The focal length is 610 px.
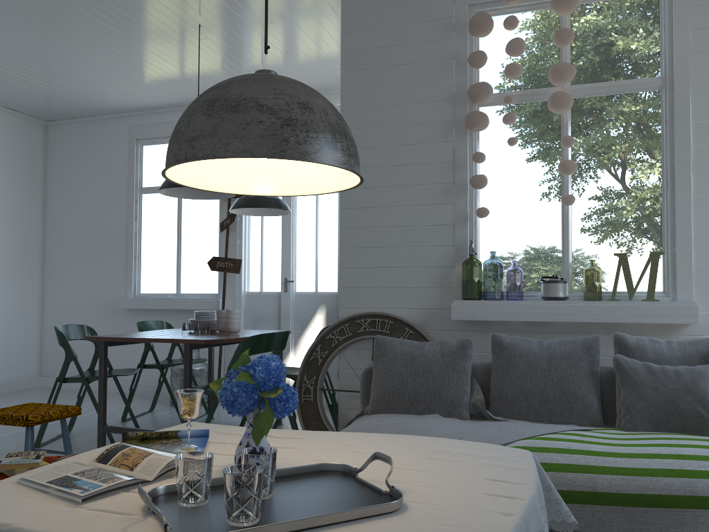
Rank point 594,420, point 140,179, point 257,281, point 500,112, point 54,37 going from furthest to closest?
point 140,179 > point 257,281 > point 54,37 > point 500,112 > point 594,420

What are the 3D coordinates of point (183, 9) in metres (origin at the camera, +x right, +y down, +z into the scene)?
(-1.45, -2.27, 5.20)

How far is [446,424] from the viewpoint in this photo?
11.0 feet

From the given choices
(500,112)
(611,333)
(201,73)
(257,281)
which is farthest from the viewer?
(257,281)

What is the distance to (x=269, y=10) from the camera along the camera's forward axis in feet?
17.1

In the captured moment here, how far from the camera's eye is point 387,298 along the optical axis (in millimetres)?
4452

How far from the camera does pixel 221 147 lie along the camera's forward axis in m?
1.59

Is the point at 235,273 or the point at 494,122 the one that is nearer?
the point at 494,122

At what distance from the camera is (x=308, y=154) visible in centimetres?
162

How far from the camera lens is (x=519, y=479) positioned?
1.80 metres

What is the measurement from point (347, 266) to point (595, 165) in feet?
6.05

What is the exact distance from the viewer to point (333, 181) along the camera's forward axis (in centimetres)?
207

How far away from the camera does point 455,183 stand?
4307 mm

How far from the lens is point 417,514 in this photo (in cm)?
148

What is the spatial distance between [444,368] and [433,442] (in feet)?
4.91

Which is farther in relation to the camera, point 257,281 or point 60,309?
point 60,309

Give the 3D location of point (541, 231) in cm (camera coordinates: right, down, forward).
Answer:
(127, -31, 419)

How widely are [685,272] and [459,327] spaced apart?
1454 millimetres

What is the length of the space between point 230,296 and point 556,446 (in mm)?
5250

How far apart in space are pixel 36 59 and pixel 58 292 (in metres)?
3.31

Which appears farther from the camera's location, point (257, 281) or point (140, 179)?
point (140, 179)

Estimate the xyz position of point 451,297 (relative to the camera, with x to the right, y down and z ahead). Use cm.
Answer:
(68, 14, 430)

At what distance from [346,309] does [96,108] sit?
17.4ft
